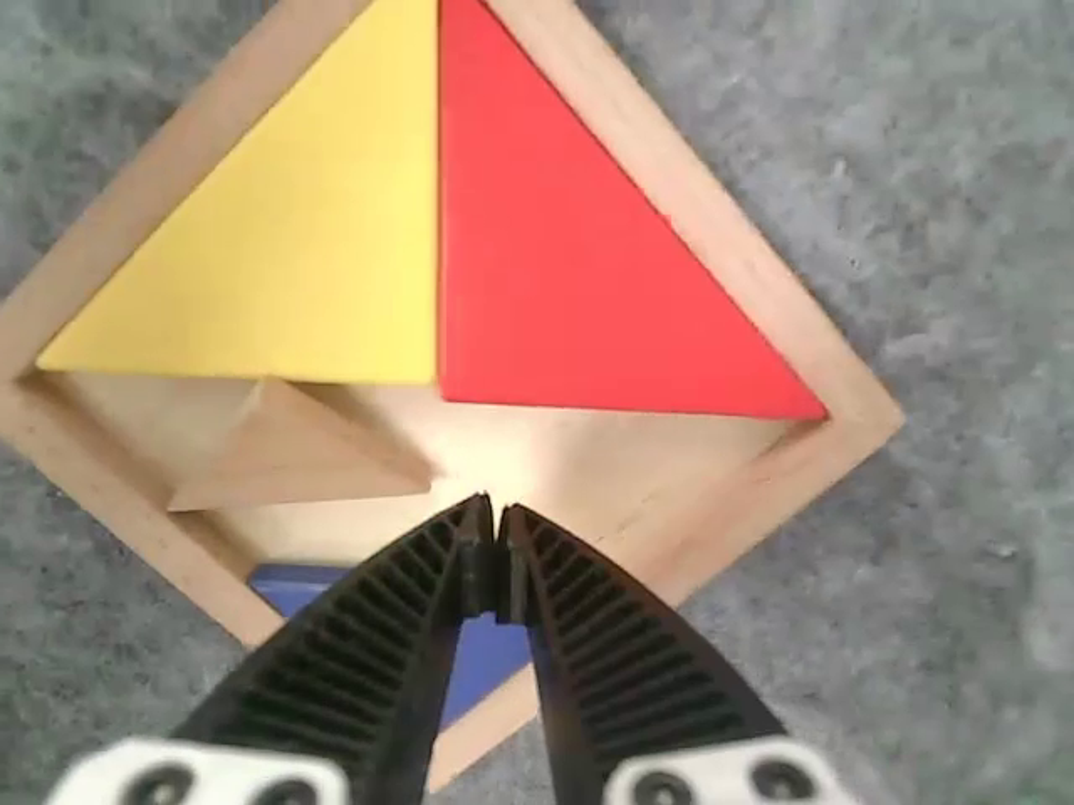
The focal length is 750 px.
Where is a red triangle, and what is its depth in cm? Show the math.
Position in the image: (579, 306)
Edge pixels: (440, 371), (645, 198)
Span in pixels = √((645 - 440)² + (371 - 198)²) = 268 px
Real span ≈ 4.7 cm
Depth = focal length · real span / span in pixels = 750 · 4.7 / 268 = 13.2 cm
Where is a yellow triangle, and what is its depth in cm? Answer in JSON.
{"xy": [292, 269], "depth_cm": 13.0}
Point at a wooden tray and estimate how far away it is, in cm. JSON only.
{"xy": [677, 495], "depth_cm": 14.8}
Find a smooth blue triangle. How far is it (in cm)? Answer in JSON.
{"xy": [494, 653], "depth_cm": 15.6}
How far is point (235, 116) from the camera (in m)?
0.125
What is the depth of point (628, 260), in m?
0.133
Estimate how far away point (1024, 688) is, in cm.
16.2
